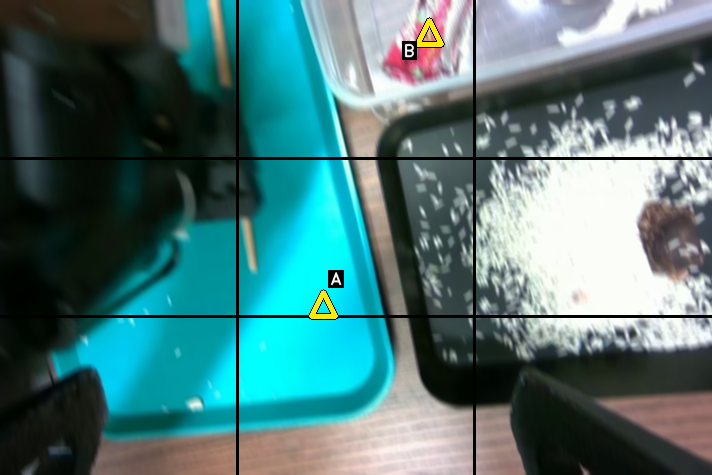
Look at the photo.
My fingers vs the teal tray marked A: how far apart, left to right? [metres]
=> Right 0.012 m.
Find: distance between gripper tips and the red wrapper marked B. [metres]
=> 0.241 m.
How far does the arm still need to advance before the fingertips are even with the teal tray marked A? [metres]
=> 0.198 m.
